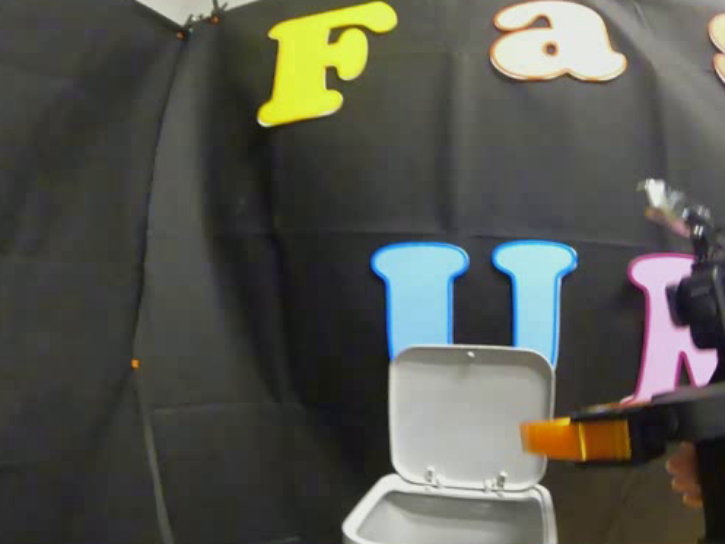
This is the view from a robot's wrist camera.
Q1. Range to pixel (514, 445)?
a: 0.502 m
b: 2.403 m
c: 1.098 m
A1. a

Q2. Would you say pixel (546, 371) or pixel (635, 499) is farther from the camera?
a: pixel (546, 371)
b: pixel (635, 499)
A2. b

Q3. How far does pixel (156, 266) lie from the point of view of this shot?
a: 1.862 m
b: 4.090 m
c: 0.848 m
d: 0.386 m
A3. c

Q4. Measure how far pixel (546, 371) and pixel (514, 445) are from each other.
a: 0.070 m
b: 0.026 m
c: 0.042 m
d: 0.115 m
A4. d

Q5. In this image, is pixel (576, 107) over 1.6 m away from the camera?
a: Yes
b: No
A5. b

Q6. how far is it pixel (576, 107) to pixel (156, 266)
a: 0.817 m
b: 0.176 m
c: 0.380 m
d: 1.759 m
A6. a

